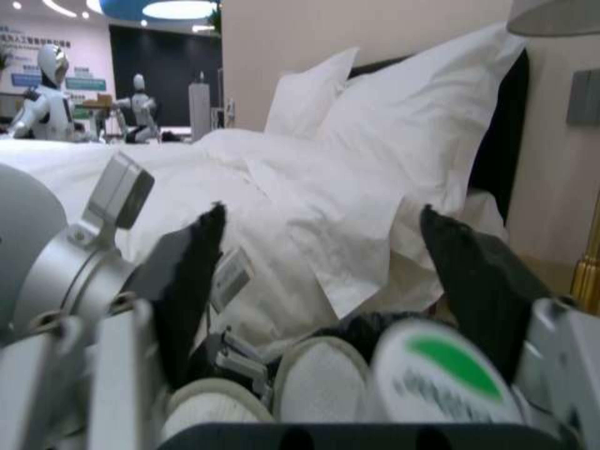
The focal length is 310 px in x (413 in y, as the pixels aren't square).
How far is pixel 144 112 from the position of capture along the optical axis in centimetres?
409.8

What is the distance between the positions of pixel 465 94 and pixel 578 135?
25.3 centimetres

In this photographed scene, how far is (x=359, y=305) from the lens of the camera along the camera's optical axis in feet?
1.60

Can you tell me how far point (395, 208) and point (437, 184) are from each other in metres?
0.29

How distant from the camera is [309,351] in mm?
257

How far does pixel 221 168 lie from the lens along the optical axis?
82.1 centimetres

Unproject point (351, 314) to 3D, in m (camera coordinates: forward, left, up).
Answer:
(0.495, -0.085, -0.107)

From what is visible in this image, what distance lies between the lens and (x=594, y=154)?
676mm

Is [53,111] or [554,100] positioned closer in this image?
[554,100]

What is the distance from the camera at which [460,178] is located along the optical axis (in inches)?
28.91

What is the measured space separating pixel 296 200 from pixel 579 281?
1.579ft

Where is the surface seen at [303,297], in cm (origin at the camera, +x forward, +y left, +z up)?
(51.5, -0.7, -9.0)

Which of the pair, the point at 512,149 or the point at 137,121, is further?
the point at 137,121

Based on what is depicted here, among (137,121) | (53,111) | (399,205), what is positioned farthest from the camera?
(137,121)

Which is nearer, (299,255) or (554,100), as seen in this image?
(299,255)

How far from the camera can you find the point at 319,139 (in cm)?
108.7

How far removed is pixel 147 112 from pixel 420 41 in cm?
399.8

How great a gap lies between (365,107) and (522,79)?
0.40m

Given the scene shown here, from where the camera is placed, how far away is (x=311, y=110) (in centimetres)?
130.8

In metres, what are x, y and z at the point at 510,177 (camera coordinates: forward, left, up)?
(0.819, -0.577, 0.101)

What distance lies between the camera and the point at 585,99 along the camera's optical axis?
2.232ft

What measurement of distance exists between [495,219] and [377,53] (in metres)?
0.72

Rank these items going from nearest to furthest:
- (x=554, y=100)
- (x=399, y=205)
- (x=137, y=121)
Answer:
(x=399, y=205) < (x=554, y=100) < (x=137, y=121)
